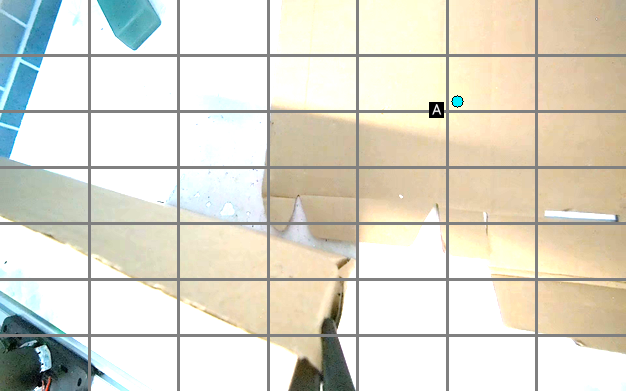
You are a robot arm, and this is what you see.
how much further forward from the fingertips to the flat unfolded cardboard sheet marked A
0.210m
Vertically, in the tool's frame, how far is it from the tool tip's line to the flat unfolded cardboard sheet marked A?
up: 0.072m
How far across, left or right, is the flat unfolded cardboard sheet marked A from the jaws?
right: 0.162m
